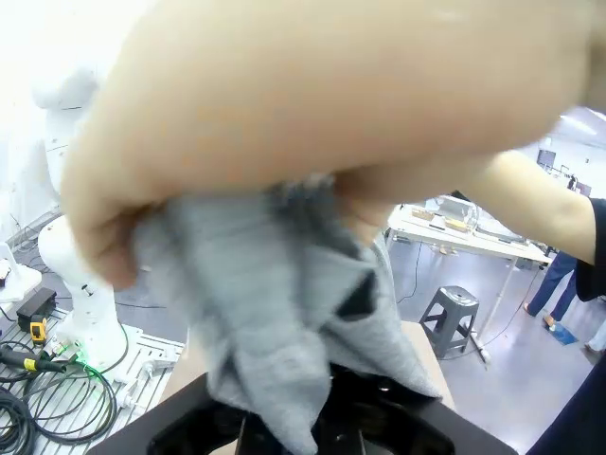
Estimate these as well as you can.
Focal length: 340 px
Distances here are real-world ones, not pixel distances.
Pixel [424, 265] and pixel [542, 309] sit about 1.40 meters from each other.
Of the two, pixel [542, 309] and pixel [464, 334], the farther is pixel [542, 309].
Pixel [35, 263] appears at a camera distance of 2.14 meters.
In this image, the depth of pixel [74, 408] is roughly 0.57 meters.
